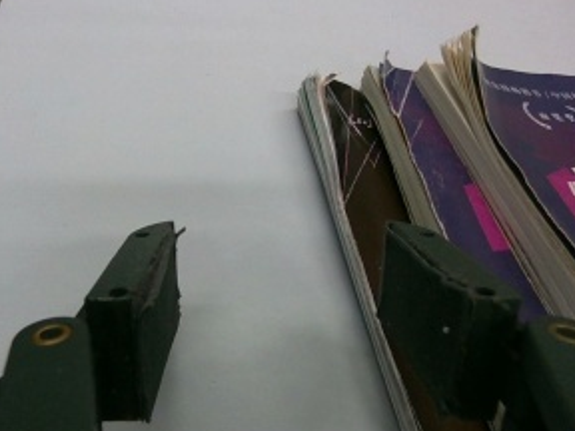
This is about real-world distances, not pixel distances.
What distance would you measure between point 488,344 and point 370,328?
0.173ft

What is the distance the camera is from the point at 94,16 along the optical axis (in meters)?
0.193

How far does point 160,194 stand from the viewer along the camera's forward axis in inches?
5.45

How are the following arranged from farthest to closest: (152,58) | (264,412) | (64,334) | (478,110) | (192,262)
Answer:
(152,58) → (478,110) → (192,262) → (264,412) → (64,334)

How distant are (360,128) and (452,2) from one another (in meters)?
0.165

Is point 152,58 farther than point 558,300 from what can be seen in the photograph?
Yes

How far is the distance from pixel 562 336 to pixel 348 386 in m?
0.059

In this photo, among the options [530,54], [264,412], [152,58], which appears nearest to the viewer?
[264,412]

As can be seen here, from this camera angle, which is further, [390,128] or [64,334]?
[390,128]

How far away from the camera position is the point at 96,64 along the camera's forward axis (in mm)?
173

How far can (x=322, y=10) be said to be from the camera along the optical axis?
23.5 cm

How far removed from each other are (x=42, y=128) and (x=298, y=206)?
94 mm

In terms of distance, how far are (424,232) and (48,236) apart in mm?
102

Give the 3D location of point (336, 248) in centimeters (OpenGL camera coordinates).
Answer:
(1.5, -1.0, -14.0)

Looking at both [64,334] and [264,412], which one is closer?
[64,334]

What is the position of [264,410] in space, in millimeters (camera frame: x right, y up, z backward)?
(-6, -47, -105)

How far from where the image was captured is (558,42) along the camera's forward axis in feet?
0.869

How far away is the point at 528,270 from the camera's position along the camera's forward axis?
128 millimetres

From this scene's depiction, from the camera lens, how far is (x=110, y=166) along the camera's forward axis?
0.141m

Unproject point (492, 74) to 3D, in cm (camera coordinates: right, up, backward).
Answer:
(7.6, 5.3, -17.1)

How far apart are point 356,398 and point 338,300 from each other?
0.028 meters

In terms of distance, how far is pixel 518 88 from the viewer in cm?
17.2

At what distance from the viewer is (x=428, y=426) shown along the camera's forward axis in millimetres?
102
